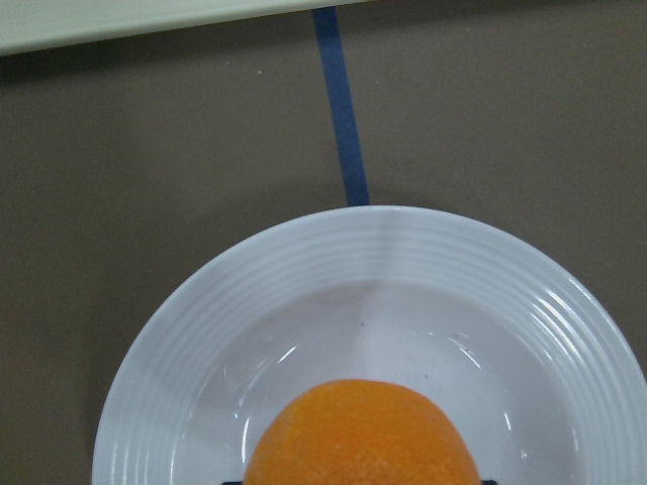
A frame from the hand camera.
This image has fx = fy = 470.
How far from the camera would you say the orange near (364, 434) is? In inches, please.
roughly 5.2 inches
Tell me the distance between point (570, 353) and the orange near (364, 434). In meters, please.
roughly 0.097 meters
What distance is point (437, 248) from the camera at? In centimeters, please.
roughly 17.8 centimeters
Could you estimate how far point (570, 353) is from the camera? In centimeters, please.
roughly 18.0 centimeters
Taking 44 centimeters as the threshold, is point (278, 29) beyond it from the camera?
no
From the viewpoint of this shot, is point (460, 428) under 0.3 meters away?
yes
